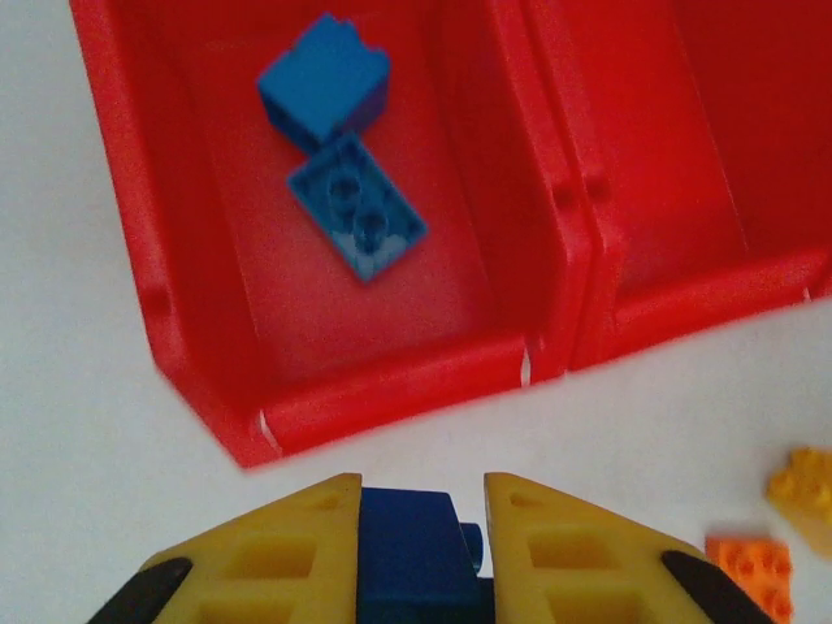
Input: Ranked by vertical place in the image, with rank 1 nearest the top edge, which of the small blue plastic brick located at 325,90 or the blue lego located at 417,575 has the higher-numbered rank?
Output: the blue lego
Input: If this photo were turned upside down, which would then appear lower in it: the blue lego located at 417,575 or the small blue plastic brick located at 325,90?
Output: the small blue plastic brick
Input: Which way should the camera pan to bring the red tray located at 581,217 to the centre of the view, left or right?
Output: right
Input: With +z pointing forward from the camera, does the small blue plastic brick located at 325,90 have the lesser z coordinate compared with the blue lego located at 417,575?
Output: no
